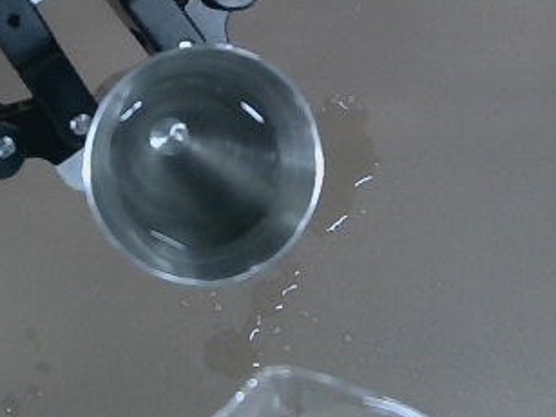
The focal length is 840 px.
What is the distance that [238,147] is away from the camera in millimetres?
187

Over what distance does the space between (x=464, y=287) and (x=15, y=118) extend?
0.782 ft

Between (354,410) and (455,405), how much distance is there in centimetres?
4.5

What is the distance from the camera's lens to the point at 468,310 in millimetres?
381

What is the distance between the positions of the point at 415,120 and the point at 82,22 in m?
0.158

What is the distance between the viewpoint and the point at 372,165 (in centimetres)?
38.0

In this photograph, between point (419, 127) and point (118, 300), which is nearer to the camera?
point (118, 300)

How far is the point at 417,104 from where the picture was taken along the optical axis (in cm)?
38.6

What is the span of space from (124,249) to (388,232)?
0.225 meters

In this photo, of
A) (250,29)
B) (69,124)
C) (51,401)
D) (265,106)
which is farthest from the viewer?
(250,29)

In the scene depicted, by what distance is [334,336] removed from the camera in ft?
1.220

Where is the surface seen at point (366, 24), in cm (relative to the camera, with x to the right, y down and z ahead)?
(4.1, -8.5, 38.6)

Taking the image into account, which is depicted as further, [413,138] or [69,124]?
[413,138]

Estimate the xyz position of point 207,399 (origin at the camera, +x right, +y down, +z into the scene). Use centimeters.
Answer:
(-3.0, 8.0, 36.2)

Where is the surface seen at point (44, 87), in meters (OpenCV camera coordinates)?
(-0.057, -0.029, 0.200)

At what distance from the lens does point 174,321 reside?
0.362 metres

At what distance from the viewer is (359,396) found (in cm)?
37.2

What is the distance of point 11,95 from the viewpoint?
35.9 cm

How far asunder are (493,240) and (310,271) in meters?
0.085

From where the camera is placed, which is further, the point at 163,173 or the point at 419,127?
the point at 419,127

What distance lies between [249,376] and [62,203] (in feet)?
0.355

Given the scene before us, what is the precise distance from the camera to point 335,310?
0.373m

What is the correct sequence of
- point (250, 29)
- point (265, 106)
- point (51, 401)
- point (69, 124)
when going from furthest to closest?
1. point (250, 29)
2. point (51, 401)
3. point (69, 124)
4. point (265, 106)
